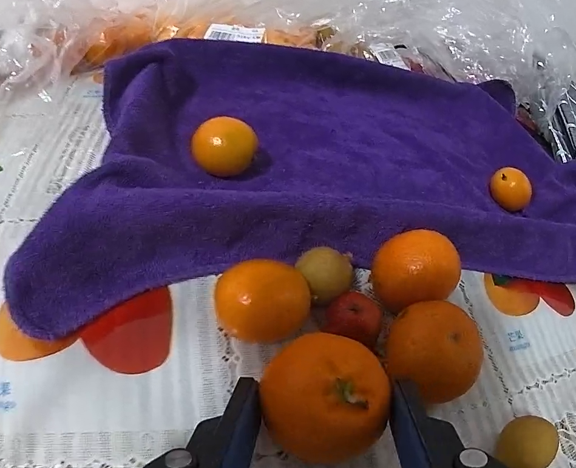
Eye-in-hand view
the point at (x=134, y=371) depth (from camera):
124mm.
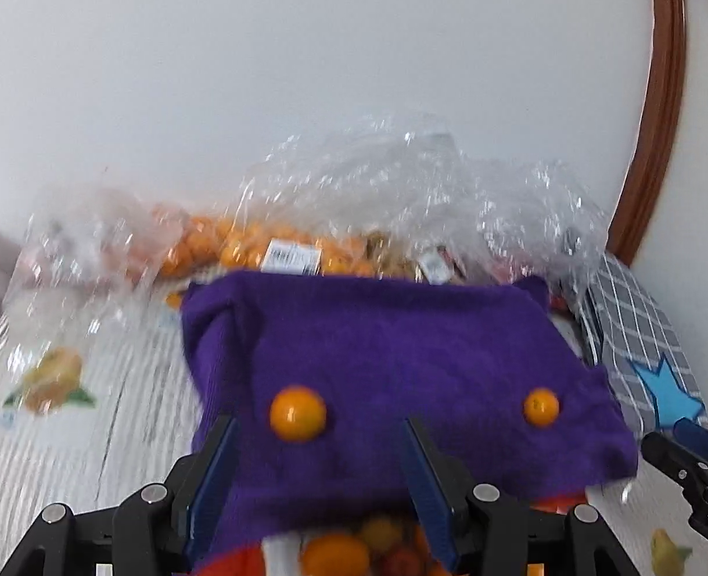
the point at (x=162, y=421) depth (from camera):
203mm.
